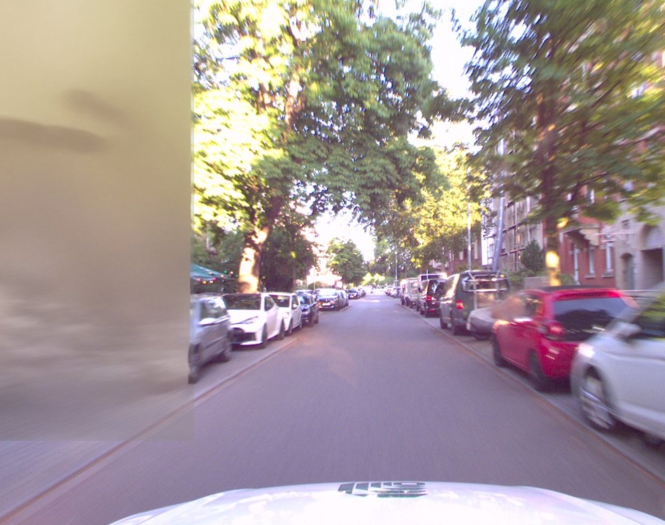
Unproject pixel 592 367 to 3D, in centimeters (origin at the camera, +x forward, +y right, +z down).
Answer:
(528, 270, 107)

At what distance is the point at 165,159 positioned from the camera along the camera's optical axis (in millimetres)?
15062

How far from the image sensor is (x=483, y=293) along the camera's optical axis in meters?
15.7

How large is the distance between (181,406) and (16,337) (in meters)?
7.64

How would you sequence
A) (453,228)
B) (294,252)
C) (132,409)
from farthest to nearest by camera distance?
(453,228) > (294,252) > (132,409)

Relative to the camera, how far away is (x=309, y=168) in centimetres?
1802

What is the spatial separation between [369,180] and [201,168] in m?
5.83

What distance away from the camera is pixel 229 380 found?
9130 mm

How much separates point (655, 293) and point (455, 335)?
11926 millimetres

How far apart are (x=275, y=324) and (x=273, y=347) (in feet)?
5.31

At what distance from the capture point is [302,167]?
673 inches

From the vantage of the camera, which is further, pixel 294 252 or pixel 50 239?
pixel 294 252

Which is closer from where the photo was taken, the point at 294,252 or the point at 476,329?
the point at 476,329

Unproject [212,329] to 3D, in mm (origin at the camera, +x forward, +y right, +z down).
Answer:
(9886, -2135, 1198)

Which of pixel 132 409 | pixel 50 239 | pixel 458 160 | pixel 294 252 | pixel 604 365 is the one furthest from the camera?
pixel 294 252

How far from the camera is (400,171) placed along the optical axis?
20.7 metres

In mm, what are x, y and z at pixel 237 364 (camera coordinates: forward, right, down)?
(10911, -1870, 2046)

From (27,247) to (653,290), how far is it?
25340 mm

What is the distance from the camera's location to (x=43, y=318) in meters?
13.5

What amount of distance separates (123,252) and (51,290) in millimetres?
7422

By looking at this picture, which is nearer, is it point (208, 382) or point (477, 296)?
point (208, 382)

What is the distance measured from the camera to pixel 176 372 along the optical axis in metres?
8.30

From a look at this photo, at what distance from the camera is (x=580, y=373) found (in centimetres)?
552
